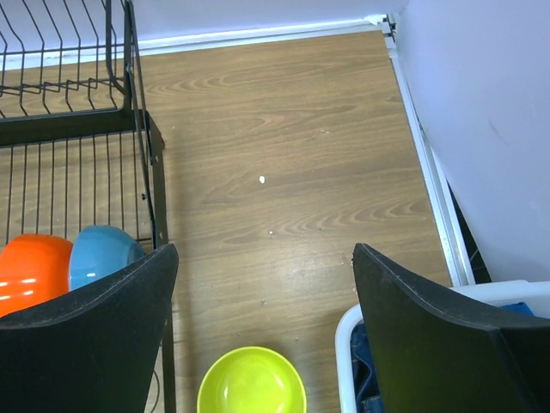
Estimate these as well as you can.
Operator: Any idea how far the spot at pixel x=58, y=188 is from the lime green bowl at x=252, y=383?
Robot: 14 inches
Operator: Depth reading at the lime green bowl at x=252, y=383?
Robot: 15 inches
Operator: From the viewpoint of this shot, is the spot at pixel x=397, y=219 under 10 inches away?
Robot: No
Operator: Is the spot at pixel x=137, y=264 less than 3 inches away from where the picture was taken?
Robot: No
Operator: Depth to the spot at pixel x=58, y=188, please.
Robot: 18 inches
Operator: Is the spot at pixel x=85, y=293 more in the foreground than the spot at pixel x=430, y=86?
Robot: Yes
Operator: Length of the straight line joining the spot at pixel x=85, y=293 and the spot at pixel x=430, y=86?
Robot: 22 inches
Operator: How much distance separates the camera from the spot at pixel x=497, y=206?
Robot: 17 inches
